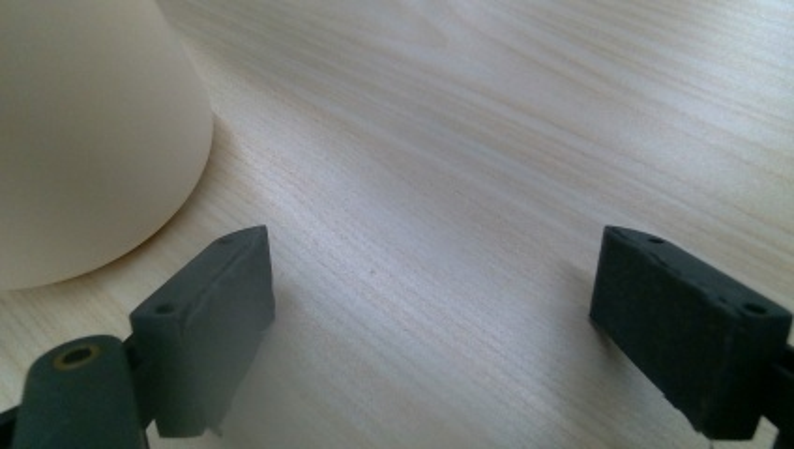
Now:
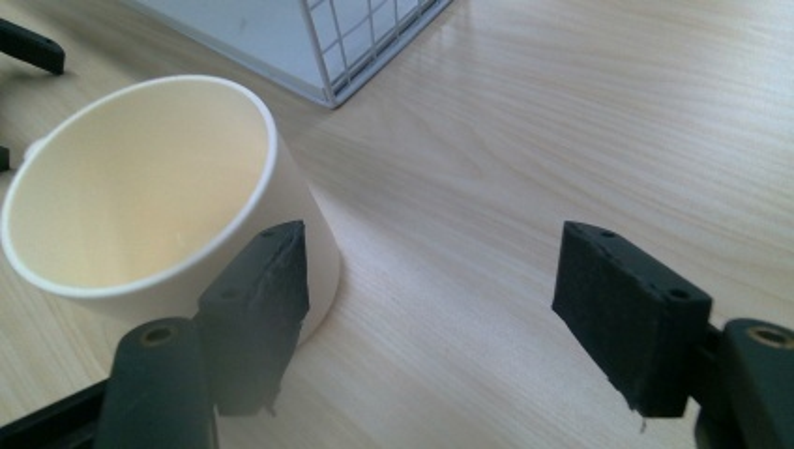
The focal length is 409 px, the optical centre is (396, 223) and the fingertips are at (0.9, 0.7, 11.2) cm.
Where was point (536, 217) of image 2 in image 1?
[523, 98]
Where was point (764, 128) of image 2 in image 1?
out of view
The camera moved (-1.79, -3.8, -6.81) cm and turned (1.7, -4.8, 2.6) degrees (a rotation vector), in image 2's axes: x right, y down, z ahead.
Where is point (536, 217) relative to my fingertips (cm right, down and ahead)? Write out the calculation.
In image 1: (523, 98)
Lens distortion: small
With the camera's turn undone = (523, 98) rotated by (-1.7, 4.8, -2.6) degrees = (555, 101)
Disparity in y = 101 - 217 = -116 px
Pixels from centre = 101 - 223 = -122 px
Depth = (focal length * move down - pixels from centre * move ahead) / disparity = (409 * (-3.8) - (-122) * (-6.81)) / (-116) = (-1554.2 - 830.82) / (-116) = -2385.02 / (-116) = 20.6 cm
Right of the camera = (x - centre x) * depth / focal length = (536 - 396) * 20.6 / 409 = 7.1 cm
Down from the camera = (y - centre y) * depth / focal length = (217 - 223) * 20.6 / 409 = -0.3 cm
From the fingertips = (right, down, depth) - fingertips = (7.1, -0.3, 20.6) - (0.9, 0.7, 11.2) = (6.2, -1.0, 9.4) cm
Is that point where the fingertips would close? no
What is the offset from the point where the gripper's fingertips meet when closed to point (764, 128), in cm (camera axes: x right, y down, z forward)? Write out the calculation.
In image 1: out of view, so can't triangulate
Depth by eye: about 21.7 cm
Right of the camera: about 19.8 cm
Down from the camera: about -5.1 cm
From the fingertips = (right, down, depth) - fingertips = (19.8, -5.1, 21.7) - (0.9, 0.7, 11.2) = (18.9, -5.8, 10.5) cm
Is that point where the fingertips would close? no
